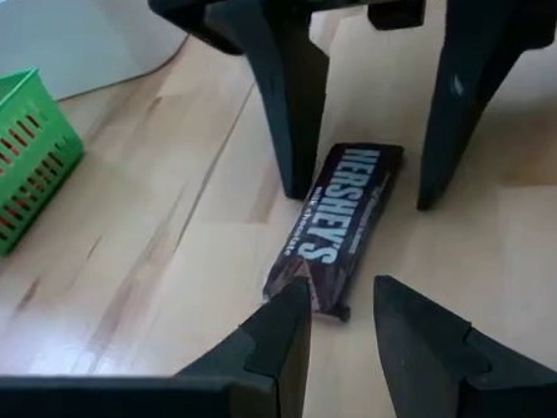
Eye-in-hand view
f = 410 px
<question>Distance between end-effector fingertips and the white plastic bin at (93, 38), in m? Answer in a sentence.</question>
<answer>Measured from the fingertips, the white plastic bin at (93, 38) is 0.288 m away.</answer>
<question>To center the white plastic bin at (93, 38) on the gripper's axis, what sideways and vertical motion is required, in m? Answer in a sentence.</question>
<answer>To center the white plastic bin at (93, 38) on the tool axis, the gripper moves 0.165 m to the left and 0.082 m up.</answer>
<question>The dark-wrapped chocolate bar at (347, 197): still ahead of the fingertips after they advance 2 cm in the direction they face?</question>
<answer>Yes.</answer>
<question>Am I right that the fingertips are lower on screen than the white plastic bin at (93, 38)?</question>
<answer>Yes.</answer>
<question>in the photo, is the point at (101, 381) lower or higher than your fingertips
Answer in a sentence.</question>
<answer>The point at (101, 381) is lower in the photo.</answer>
